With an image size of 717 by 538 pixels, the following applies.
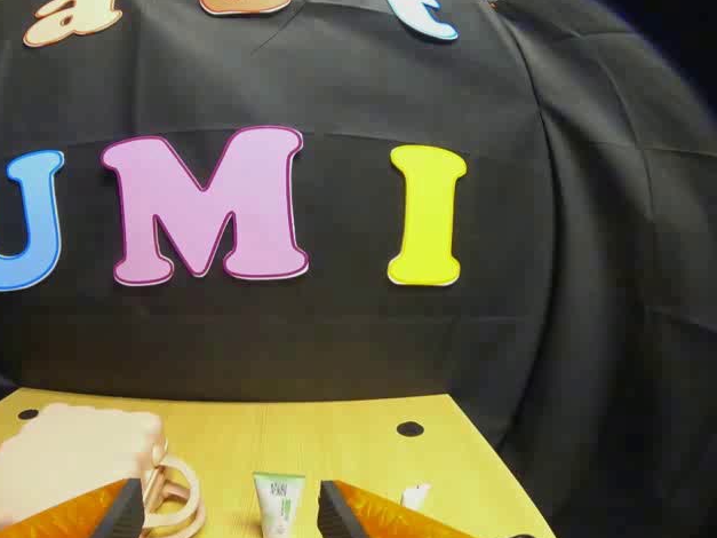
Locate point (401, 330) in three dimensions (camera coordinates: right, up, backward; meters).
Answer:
(0.093, -0.137, -0.747)

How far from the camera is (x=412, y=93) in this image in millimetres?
670

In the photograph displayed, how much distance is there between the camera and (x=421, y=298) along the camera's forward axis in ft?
2.431

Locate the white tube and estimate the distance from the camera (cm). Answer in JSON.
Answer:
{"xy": [278, 507], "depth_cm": 31.6}

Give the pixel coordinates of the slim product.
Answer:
[414, 496]

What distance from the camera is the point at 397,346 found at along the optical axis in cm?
75.3

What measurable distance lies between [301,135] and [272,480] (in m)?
0.599

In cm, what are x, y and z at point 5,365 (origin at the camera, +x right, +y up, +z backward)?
(-84.5, -24.6, -55.5)

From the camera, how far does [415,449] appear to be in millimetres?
599

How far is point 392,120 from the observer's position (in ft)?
2.179

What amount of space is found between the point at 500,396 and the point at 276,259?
26.55 inches

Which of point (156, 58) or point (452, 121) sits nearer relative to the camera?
point (156, 58)

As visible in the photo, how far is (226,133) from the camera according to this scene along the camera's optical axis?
58.2 cm

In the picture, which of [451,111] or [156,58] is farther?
[451,111]

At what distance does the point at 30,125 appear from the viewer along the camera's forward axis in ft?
1.479

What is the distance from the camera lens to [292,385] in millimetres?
728

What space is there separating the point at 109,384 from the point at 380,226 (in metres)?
0.707

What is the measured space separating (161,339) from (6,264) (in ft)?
1.258

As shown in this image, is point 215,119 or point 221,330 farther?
point 221,330
